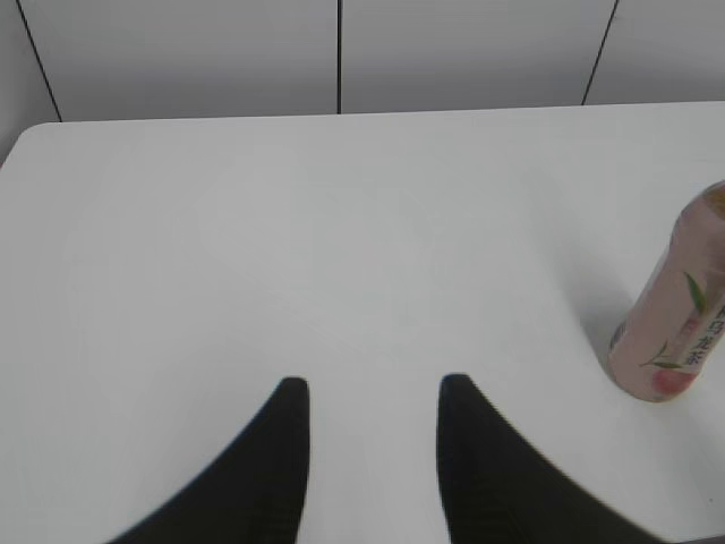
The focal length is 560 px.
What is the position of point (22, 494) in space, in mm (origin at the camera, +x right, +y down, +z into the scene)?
(-220, 156, 362)

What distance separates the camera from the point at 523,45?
2.554 feet

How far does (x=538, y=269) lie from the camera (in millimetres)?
533

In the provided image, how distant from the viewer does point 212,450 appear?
15.24 inches

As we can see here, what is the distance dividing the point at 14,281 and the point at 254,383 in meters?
0.25

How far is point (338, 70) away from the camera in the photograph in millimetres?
779

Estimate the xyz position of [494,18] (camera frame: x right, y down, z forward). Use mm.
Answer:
(177, -314, 751)

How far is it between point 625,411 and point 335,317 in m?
0.24

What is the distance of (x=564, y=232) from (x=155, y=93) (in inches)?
22.51

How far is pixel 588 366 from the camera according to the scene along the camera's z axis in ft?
1.48

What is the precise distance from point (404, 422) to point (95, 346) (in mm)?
253

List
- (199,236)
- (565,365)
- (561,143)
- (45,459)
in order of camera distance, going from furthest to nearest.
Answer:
1. (561,143)
2. (199,236)
3. (565,365)
4. (45,459)

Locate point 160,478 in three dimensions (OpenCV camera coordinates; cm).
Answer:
(-13.4, 14.9, 37.2)

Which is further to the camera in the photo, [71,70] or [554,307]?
[71,70]

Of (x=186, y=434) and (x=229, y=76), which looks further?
(x=229, y=76)

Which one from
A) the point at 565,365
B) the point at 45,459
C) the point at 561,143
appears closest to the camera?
the point at 45,459

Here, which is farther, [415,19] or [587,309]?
[415,19]

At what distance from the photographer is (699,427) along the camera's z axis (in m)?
0.41

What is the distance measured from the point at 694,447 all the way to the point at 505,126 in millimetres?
451

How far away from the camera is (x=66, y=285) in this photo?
49.8 centimetres

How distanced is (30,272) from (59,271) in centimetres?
2.6

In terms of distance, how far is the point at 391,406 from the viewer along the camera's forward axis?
41.6 cm

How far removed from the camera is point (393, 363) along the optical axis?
44.6cm
